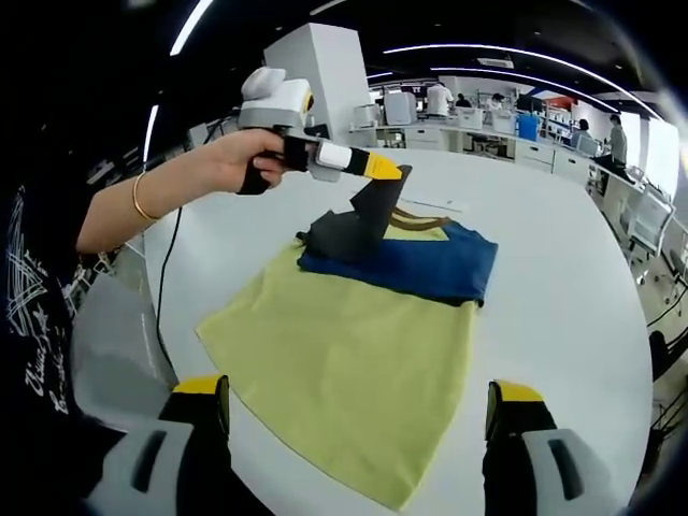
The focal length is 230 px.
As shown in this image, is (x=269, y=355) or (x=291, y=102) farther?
(x=269, y=355)

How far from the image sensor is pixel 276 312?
0.303 metres

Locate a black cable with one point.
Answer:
(161, 283)

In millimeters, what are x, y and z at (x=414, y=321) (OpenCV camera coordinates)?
(69, 54, 255)

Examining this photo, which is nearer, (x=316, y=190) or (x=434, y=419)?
(x=434, y=419)

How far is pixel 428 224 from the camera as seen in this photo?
39.5 centimetres

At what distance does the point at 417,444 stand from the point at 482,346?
124 mm

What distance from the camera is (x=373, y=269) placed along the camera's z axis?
33.1cm

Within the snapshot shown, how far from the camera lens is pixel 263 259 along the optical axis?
414 mm

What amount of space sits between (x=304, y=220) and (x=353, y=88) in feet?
10.043

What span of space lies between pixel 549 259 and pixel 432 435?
0.338m

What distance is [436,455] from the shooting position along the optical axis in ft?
0.460

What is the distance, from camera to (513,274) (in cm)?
27.7

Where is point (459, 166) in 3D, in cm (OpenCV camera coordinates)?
(37.2, -39.3, 68.2)

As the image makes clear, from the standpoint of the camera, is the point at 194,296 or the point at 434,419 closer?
the point at 434,419

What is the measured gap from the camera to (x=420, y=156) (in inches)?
32.73

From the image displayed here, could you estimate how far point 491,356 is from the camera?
0.656 ft

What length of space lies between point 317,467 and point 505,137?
94.54 inches

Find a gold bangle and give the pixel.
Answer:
(134,196)
